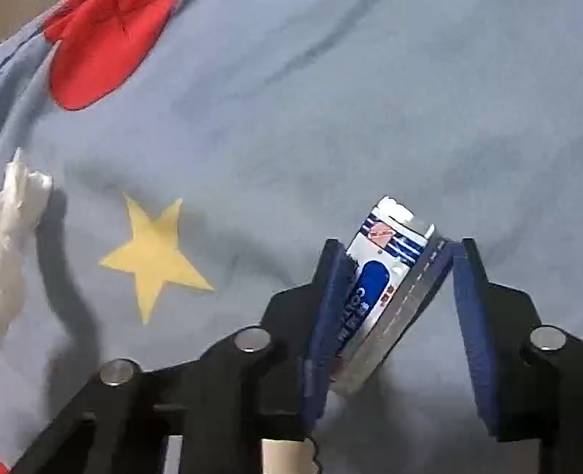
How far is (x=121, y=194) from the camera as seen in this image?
176mm

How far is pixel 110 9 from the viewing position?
17.4 cm

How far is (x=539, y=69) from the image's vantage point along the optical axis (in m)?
0.11

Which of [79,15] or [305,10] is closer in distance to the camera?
[305,10]

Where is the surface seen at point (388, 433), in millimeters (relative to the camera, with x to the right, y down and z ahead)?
(27, 63, 132)

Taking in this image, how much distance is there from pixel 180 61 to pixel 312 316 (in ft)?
0.39

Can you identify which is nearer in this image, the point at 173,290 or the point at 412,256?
the point at 412,256

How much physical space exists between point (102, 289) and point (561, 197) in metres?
0.17

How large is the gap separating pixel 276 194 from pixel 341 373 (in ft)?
0.20

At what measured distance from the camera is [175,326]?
0.17 meters

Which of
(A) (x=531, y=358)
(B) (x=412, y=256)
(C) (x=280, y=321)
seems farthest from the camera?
(B) (x=412, y=256)

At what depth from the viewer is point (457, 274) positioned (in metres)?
0.11

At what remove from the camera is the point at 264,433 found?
0.08 meters

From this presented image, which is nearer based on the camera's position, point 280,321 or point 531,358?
point 531,358

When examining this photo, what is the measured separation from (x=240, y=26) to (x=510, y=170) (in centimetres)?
10.6

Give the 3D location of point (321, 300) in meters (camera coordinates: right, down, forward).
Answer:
(0.006, 0.014, 0.098)

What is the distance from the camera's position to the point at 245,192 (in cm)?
15.1

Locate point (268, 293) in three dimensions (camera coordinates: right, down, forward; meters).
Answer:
(-0.008, 0.018, 0.145)

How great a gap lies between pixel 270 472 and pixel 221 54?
0.15 meters

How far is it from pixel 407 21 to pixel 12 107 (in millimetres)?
207

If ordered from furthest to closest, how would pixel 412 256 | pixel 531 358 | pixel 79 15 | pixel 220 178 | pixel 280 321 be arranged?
pixel 79 15 > pixel 220 178 > pixel 412 256 > pixel 280 321 > pixel 531 358

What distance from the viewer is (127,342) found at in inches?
6.98

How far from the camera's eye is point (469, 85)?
11.9 cm
